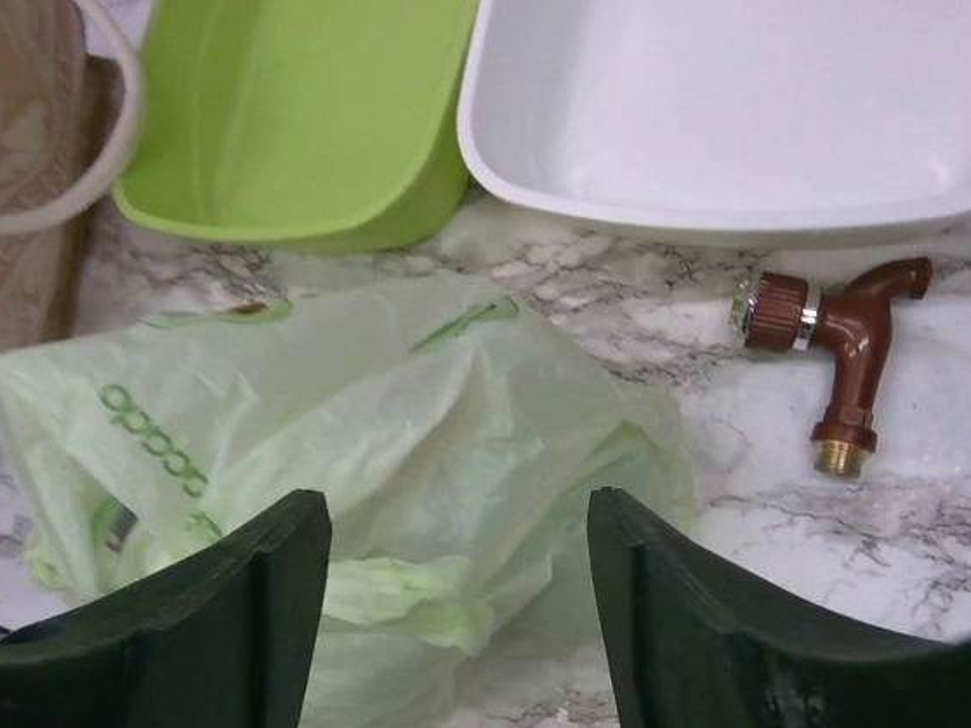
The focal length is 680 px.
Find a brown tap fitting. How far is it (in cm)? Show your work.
Position in the image: (782, 315)
Edge pixels: (732, 318), (882, 367)
Size in the image = √((882 − 732)² + (367 − 318)²) = 158 px
Actual size ≈ 7.0 cm
Distance = focal length × actual size ÷ size in the image = 680 × 7.0 ÷ 158 = 30.1 cm
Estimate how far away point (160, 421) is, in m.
0.23
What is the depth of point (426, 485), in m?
0.24
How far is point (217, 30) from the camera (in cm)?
53.3
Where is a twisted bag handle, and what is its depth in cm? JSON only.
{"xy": [118, 152], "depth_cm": 46.4}
